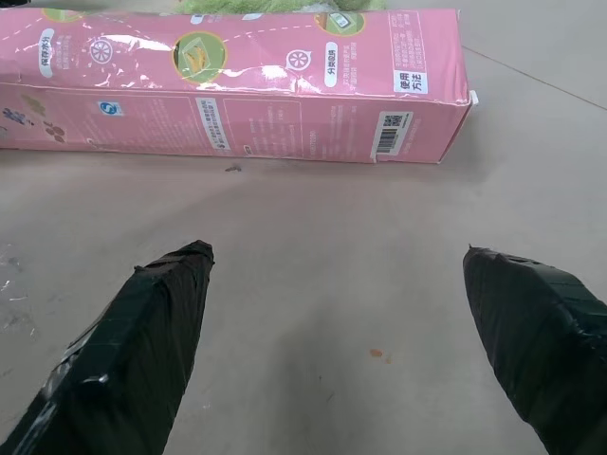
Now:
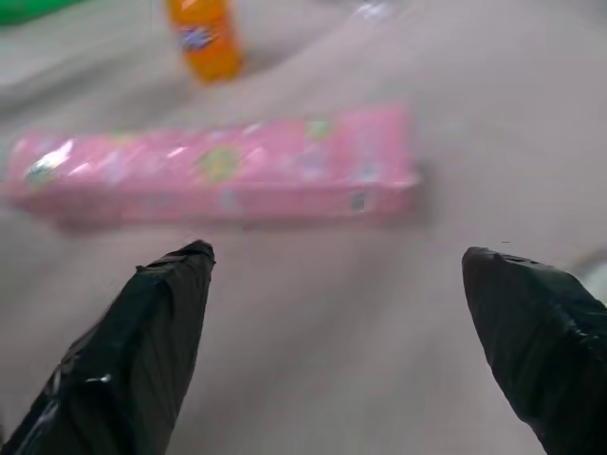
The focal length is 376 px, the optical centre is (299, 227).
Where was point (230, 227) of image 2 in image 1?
[211, 161]
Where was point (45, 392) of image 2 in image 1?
on the gripper
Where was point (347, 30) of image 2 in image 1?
out of view
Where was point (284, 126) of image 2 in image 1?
[295, 18]
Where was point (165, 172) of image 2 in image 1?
[121, 64]
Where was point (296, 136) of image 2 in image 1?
[312, 31]
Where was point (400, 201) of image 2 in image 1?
[449, 133]
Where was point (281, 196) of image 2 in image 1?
[284, 114]
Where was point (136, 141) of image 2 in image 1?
[82, 20]
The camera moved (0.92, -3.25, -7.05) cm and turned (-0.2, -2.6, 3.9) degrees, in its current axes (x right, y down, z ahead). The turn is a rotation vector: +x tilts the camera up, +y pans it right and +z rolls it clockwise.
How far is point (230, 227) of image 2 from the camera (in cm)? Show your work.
Match in image 1: (211, 161)
Lens distortion: small
With the camera's turn undone = (211, 161) rotated by (0.2, 2.6, -3.9) degrees = (224, 166)
Parallax in y = 166 - 227 = -61 px
Pixels from centre = 166 - 227 = -61 px
Depth = (focal length × move down - pixels from centre × move ahead) / parallax = (376 × (-3.25) - (-61) × (-7.05)) / (-61) = (-1222 - 430.05) / (-61) = -1652.05 / (-61) = 27.1 cm
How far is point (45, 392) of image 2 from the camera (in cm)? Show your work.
Match in image 1: it moves with the camera, so can't triangulate
Estimated depth ≈ 5.7 cm
